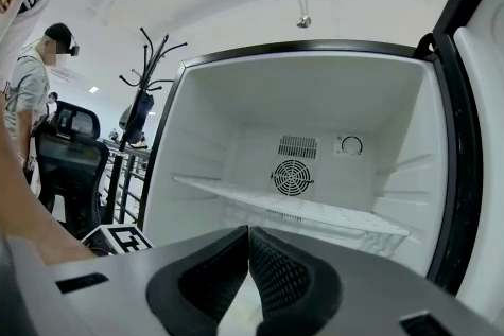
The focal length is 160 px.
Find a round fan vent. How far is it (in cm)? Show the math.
Location: (292, 174)
Edges: (279, 165), (304, 190)
Apparent span = sqrt((304 - 279)**2 + (190 - 165)**2) = 35 px
Actual span ~ 8.9 cm
Depth = focal length * actual span / apparent span = 160 * 8.9 / 35 = 40.7 cm
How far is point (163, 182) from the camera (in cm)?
31.4
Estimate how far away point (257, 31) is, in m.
2.792
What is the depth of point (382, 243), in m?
0.193
